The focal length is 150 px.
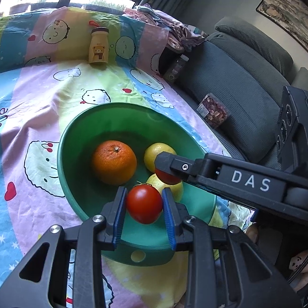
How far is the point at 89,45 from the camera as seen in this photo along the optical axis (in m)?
0.354

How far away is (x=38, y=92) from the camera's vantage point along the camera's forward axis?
224 millimetres

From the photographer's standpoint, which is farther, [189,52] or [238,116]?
[189,52]

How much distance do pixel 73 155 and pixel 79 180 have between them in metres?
0.035

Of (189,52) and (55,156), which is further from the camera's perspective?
(189,52)

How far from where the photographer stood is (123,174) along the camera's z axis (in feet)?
0.589

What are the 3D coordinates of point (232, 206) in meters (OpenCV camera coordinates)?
(0.207, 0.135, 0.322)

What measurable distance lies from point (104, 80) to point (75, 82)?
0.089 metres

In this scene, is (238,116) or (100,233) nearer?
(100,233)

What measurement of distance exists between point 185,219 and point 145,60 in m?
0.680

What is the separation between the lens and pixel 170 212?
3.42 inches

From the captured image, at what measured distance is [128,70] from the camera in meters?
0.487

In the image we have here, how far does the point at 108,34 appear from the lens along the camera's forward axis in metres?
0.357

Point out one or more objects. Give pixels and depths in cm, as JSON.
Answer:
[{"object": "grey sofa", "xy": [240, 94], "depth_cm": 53.8}, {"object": "yellow bear-print bottle", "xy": [98, 46], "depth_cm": 35.1}, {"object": "patterned cloth", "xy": [27, 106], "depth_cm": 19.0}, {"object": "green bowl", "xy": [70, 146], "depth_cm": 14.4}, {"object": "jar", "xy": [175, 67], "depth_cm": 59.1}, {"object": "red tomato", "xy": [145, 203], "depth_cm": 10.5}]

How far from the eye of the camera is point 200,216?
0.543 ft

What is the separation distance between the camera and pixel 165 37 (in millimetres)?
495

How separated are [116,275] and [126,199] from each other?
108 mm

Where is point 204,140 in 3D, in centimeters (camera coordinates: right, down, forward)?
(15.8, -4.3, 43.7)
